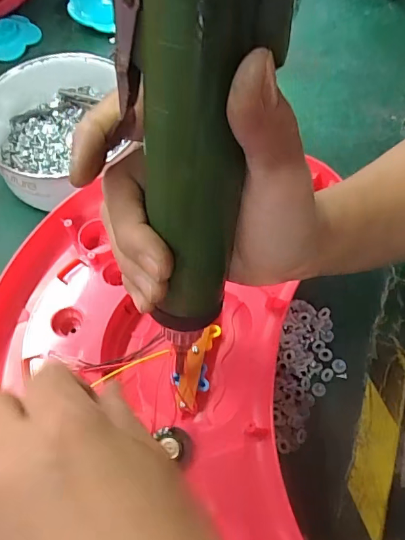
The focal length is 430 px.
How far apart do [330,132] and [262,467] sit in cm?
33.6

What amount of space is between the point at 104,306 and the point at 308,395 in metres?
0.161

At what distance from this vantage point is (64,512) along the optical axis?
0.124 metres

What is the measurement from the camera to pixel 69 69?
404 millimetres

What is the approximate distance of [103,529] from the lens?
0.122m

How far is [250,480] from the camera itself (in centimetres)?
24.6

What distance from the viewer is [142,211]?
0.616 feet

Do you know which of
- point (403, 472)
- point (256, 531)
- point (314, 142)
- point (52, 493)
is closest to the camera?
point (52, 493)

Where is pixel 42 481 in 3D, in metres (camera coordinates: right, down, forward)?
(-0.050, 0.066, 0.127)

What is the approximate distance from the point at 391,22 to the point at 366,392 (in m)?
0.449

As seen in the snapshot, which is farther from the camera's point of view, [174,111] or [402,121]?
[402,121]

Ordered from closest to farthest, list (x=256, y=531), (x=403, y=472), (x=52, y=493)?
(x=52, y=493)
(x=256, y=531)
(x=403, y=472)

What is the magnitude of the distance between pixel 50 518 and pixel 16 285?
21.0 centimetres

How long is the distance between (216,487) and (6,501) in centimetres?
15.0

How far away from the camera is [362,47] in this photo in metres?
0.513

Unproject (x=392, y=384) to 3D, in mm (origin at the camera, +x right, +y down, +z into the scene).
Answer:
(137, 85, 315)

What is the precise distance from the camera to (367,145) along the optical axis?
17.41 inches

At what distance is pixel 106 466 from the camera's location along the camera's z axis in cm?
13.3

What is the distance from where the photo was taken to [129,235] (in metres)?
0.183

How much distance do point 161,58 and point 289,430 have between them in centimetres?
24.3

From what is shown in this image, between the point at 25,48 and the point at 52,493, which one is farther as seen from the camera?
the point at 25,48

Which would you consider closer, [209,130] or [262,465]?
[209,130]

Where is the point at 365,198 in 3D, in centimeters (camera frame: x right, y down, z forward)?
(8.7, -3.7, 24.0)
